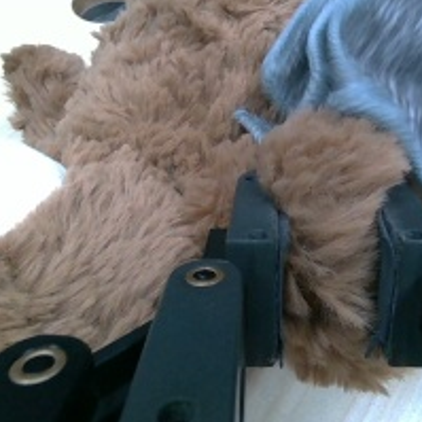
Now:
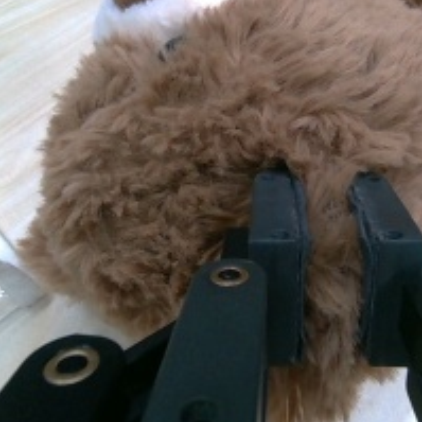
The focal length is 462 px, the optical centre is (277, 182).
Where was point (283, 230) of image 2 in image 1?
on the gripper
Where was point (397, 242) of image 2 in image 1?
on the gripper
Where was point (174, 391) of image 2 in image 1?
on the gripper
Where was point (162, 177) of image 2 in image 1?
out of view
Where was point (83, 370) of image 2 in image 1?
on the gripper
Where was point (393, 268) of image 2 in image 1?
on the gripper
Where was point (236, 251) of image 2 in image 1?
on the gripper
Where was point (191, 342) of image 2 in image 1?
on the gripper
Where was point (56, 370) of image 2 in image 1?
on the gripper
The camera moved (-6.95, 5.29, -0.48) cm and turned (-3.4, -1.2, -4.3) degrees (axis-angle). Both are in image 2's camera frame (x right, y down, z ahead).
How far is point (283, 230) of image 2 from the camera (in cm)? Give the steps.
Same point in image 1: it moves with the camera, so can't triangulate
Estimated depth: about 8.1 cm
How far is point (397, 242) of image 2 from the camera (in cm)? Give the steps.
Same point in image 1: it moves with the camera, so can't triangulate
Estimated depth: about 7.8 cm
